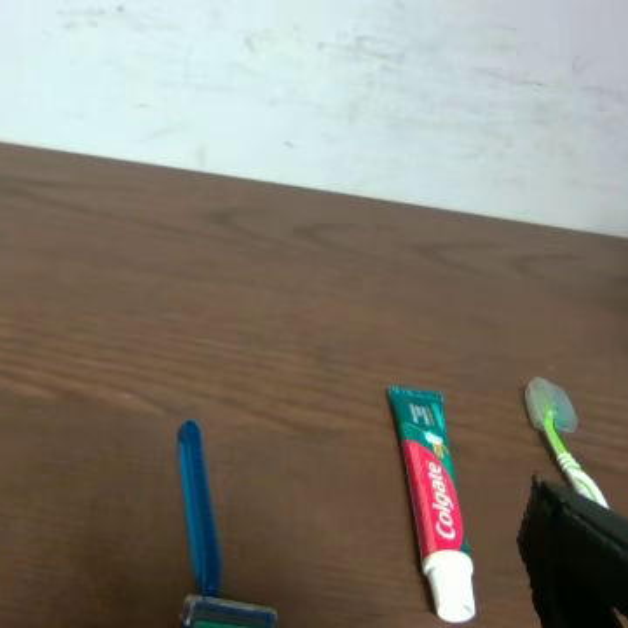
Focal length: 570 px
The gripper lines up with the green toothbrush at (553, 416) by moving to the right.
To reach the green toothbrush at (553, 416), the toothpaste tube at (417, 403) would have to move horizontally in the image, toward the right.
